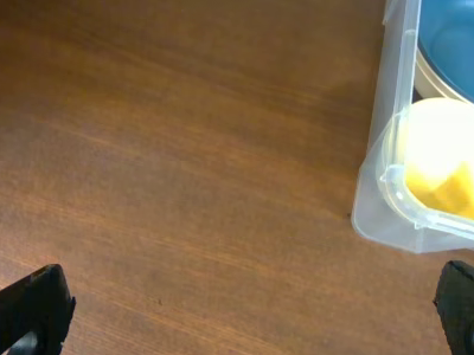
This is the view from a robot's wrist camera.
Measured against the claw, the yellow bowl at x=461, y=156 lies right.
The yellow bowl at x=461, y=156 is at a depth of 38 cm.
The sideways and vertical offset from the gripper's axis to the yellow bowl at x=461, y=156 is 20 cm right and 10 cm down.
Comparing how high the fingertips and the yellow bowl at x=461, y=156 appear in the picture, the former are lower.
